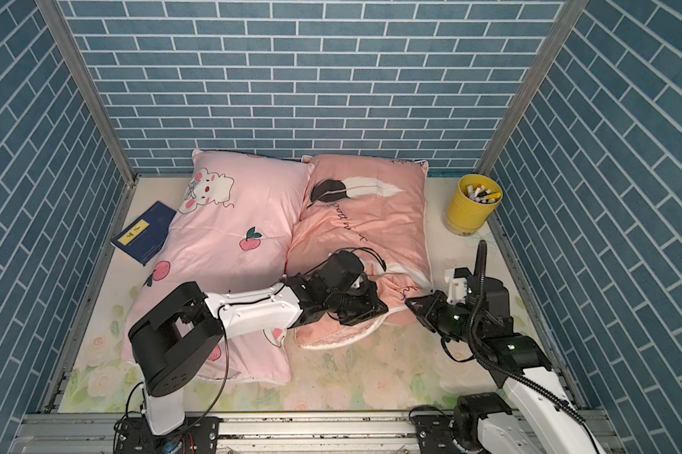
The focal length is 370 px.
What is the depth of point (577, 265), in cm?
85.1
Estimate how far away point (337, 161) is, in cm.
115.6
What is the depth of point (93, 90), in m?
1.004
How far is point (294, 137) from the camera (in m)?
1.156
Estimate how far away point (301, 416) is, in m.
0.789
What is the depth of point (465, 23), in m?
0.887
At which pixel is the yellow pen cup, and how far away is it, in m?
(475, 199), 0.990 m
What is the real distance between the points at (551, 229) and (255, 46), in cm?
88.9
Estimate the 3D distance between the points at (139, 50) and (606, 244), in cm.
116.6
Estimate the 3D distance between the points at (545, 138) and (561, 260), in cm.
31.6
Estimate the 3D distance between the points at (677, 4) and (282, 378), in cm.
101.1
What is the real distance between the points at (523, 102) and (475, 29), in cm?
28.1
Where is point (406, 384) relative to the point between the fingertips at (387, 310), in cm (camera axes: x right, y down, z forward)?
4.8, 17.2, 2.1
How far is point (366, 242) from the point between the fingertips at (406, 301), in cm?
18.7
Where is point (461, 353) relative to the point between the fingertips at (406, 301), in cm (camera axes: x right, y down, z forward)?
14.5, 13.5, 5.0
